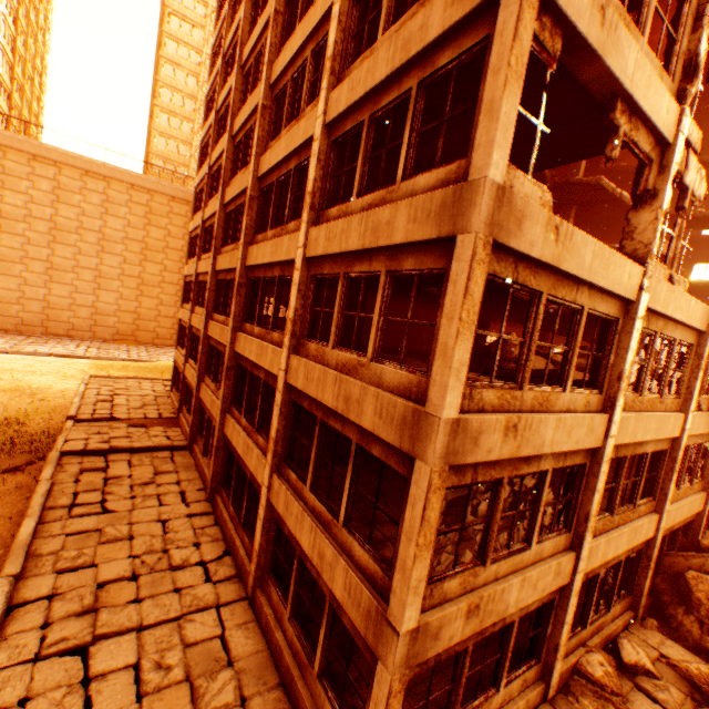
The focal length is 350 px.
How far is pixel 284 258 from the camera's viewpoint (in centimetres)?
950

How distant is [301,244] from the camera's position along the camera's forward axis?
8.44m

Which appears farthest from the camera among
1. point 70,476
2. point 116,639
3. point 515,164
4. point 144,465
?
point 144,465

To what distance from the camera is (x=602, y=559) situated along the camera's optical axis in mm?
8422

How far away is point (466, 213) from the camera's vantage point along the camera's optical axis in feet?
14.6

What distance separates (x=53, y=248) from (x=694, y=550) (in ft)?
170

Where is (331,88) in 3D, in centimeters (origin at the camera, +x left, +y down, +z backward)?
(52, -606, -806)

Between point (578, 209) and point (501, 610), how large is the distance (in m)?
19.4

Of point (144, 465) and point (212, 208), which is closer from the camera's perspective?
point (144, 465)

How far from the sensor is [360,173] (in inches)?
273

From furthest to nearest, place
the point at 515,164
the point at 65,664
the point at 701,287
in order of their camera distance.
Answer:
the point at 701,287, the point at 515,164, the point at 65,664

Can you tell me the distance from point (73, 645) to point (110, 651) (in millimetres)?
780

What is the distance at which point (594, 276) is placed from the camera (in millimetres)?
6027

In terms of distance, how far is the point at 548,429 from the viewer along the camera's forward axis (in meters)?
6.05

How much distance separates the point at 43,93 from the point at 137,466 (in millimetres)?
74484

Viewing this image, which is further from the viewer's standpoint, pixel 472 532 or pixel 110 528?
pixel 110 528

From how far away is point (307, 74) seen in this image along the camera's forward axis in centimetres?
962

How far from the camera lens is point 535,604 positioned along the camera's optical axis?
7.17m

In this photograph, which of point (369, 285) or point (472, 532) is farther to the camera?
point (369, 285)

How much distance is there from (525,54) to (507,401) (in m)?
4.51

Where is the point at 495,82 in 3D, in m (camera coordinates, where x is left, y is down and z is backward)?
(-1.70, -3.28, -4.28)

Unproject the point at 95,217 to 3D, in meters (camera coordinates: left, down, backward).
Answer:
(27.29, -14.44, -37.41)

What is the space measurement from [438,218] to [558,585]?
772 cm
